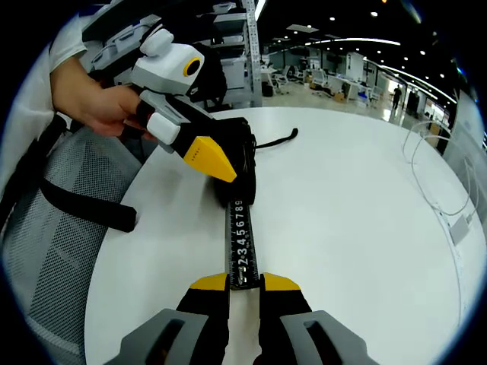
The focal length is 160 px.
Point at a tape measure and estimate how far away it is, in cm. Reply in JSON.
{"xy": [242, 260], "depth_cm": 12.0}
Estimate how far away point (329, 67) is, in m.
3.528
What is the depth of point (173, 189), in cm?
22.6
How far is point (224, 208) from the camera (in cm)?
19.5
